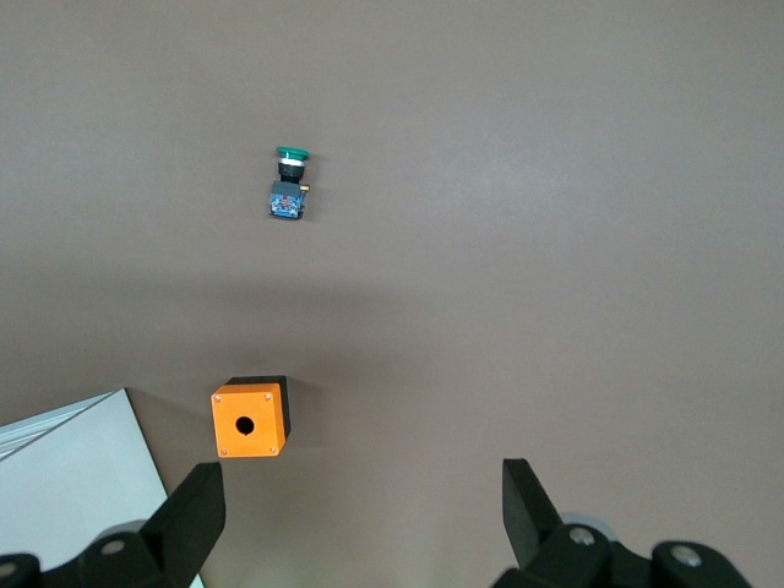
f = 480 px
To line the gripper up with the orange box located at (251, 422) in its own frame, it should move 0.154 m to the left and 0.133 m down.
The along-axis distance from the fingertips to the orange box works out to 0.381 m.
